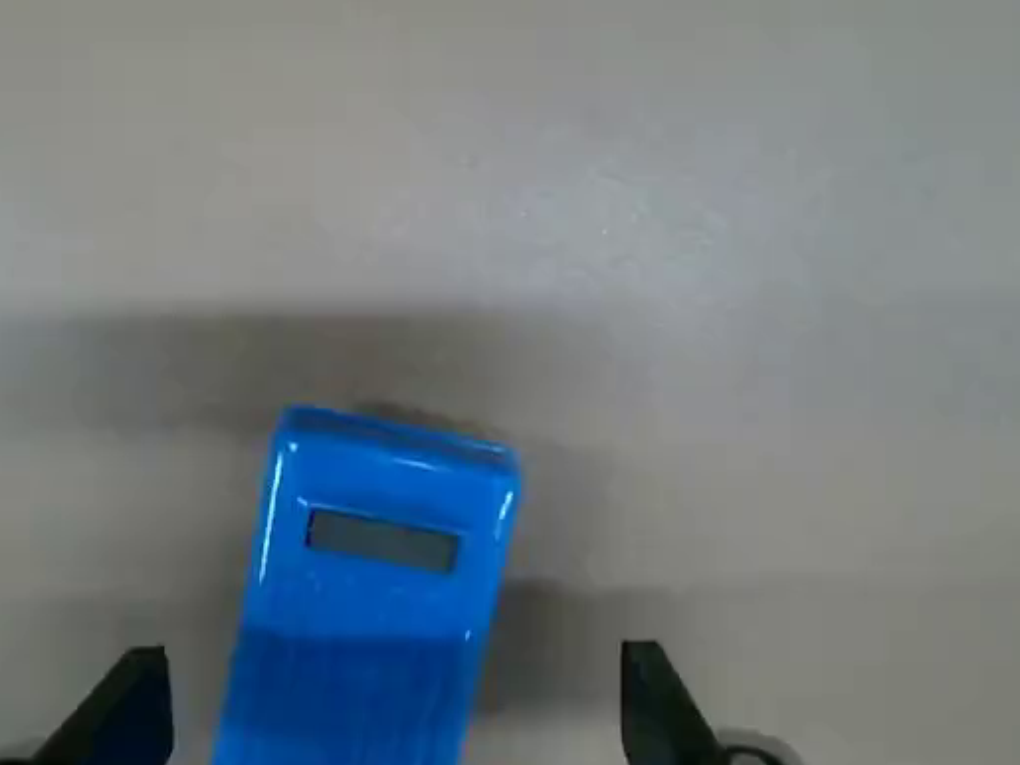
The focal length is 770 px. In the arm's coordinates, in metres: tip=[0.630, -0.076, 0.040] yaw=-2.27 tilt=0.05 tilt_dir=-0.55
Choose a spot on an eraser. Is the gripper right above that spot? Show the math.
Eraser: at (367, 625)
Going straight down, the gripper lands at: (402, 648)
Gap right in the picture ≈ -0.007 m
Gap up in the picture ≈ 0.006 m
Picture right, in the arm's axes = (cos(yaw), sin(yaw)) = (cos(-2.27), sin(-2.27)) = (-0.644, -0.765)
Picture up, in the arm's axes = (-sin(yaw), cos(yaw)) = (0.765, -0.644)
Move = gap right × picture right + gap up × picture up = -0.007 × (-0.644, -0.765) + 0.006 × (0.765, -0.644) = (0.009, 0.001) m
Target = tip + move = (0.630, -0.076) + (0.009, 0.001) = (0.639, -0.075) m
Length of the move = √(0.009² + 0.001²) = 0.009 m
Lined up (within 0.02 m)? 0.009 < 0.02, so yes
